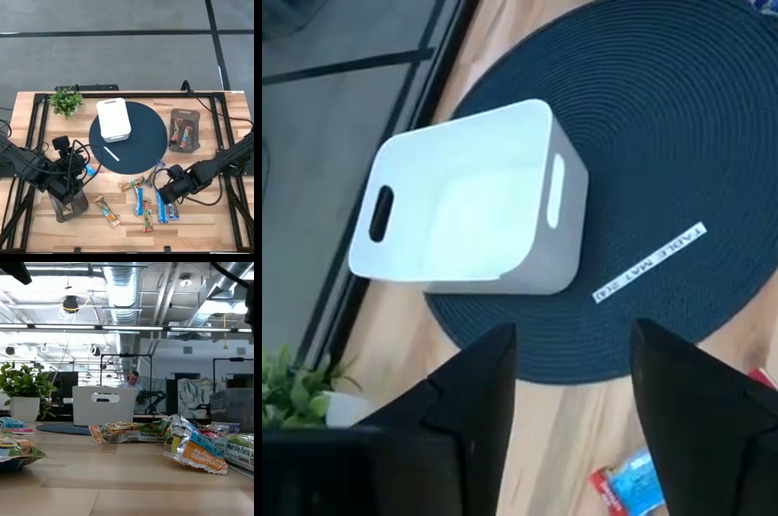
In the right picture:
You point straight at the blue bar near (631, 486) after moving 5.1 cm right and 17.7 cm down.
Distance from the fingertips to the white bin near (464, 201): 37.2 cm.
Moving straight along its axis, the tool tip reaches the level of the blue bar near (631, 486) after 13.0 cm.
